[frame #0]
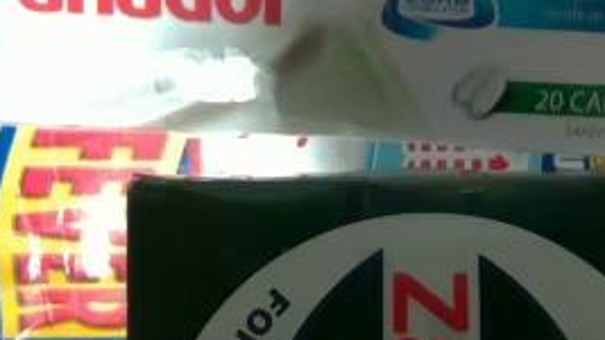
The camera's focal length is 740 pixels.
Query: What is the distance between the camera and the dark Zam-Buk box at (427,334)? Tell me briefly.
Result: About 7.1 centimetres from the camera.
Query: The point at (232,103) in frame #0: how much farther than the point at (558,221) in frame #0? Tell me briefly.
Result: By about 5.7 centimetres.
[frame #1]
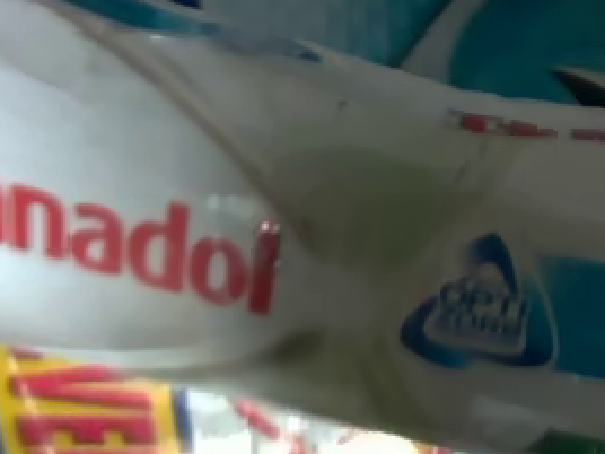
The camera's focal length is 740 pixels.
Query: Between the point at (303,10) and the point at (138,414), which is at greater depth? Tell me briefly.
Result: Farther: the point at (138,414)
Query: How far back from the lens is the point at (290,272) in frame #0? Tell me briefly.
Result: 7.4 centimetres.
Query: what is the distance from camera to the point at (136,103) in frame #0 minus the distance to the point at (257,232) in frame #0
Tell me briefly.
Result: 5.4 centimetres more distance.
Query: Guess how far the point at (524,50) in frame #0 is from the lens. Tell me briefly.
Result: Its depth is about 11.9 centimetres.
